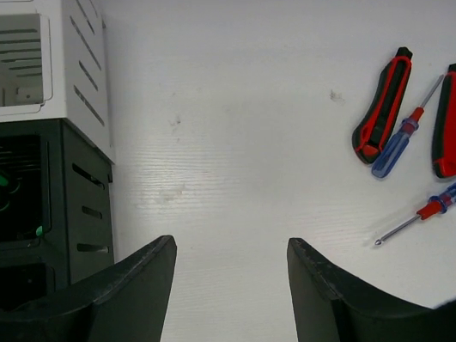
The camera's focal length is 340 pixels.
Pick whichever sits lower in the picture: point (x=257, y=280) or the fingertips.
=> Point (x=257, y=280)
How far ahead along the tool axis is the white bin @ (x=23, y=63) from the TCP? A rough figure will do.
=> 22 centimeters
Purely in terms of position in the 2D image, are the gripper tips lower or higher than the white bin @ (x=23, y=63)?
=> Lower
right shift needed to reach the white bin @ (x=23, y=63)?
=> No
